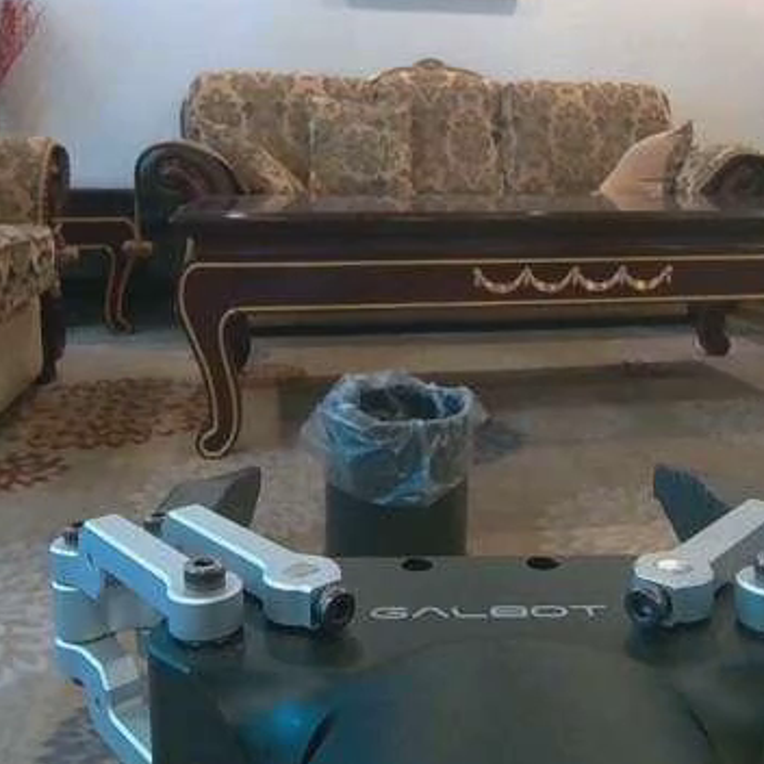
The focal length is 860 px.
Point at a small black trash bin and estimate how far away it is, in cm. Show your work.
Position in the image: (391, 437)
Opposite edges: (324, 464), (469, 464)
Size in pixels = 469 - 324 = 145 px
True size ~ 21.1 cm
Distance = focal length * true size / size in pixels = 860 * 21.1 / 145 = 125.1 cm
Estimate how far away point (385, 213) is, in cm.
167.9
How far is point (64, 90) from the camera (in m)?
3.594
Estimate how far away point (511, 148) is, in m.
3.650
